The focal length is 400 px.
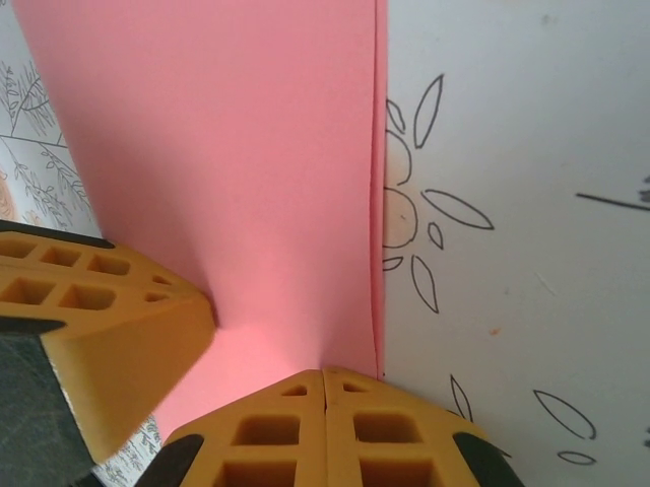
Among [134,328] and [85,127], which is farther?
[85,127]

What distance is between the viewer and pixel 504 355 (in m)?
0.062

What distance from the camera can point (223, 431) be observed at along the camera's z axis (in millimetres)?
65

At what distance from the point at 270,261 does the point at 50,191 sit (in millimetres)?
111

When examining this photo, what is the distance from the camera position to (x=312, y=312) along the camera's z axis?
85mm

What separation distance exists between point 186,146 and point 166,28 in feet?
0.075

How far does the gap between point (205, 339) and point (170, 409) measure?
77mm

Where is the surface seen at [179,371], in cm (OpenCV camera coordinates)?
(-3.8, 3.3, 10.2)

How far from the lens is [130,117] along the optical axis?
0.095 meters

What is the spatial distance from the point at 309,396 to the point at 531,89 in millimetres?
62

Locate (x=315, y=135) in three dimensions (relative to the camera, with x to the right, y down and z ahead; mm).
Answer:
(-2, -18, 67)

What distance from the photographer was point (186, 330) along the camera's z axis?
4.02 inches

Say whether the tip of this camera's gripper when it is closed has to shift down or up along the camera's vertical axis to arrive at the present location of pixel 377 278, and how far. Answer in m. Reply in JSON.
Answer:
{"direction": "up", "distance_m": 0.028}

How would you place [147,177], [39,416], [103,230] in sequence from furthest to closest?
[103,230], [147,177], [39,416]

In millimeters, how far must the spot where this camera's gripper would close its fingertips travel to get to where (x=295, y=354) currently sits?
11

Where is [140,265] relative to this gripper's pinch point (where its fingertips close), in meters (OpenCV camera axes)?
(-0.053, -0.028, 0.020)

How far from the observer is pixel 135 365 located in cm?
9.0

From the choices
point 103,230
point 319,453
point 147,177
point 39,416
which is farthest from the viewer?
point 103,230

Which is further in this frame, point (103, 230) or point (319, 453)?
point (103, 230)

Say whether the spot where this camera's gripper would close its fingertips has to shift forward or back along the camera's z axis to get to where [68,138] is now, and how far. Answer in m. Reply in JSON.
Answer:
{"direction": "forward", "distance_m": 0.027}

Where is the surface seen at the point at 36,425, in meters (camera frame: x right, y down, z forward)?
(-0.059, 0.037, 0.081)

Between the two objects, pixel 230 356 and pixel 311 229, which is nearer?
pixel 311 229

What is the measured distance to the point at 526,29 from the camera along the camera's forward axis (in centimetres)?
4.4

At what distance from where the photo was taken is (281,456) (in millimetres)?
59

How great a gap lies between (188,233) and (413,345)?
0.062 metres

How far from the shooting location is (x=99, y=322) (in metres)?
0.083

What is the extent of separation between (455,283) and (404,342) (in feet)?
0.057
